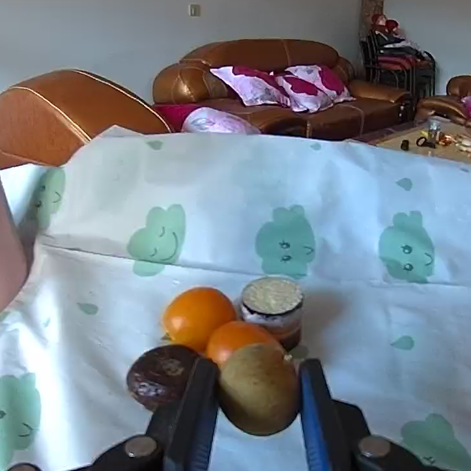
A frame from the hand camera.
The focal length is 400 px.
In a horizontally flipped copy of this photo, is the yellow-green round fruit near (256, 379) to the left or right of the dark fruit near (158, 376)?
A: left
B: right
A
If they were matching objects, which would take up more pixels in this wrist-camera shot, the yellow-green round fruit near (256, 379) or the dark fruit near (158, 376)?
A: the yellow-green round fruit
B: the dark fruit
A
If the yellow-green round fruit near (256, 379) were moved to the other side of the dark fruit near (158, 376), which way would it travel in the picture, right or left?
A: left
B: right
A
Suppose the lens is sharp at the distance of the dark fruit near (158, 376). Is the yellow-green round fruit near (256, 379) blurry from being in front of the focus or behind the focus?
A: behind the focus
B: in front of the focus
B
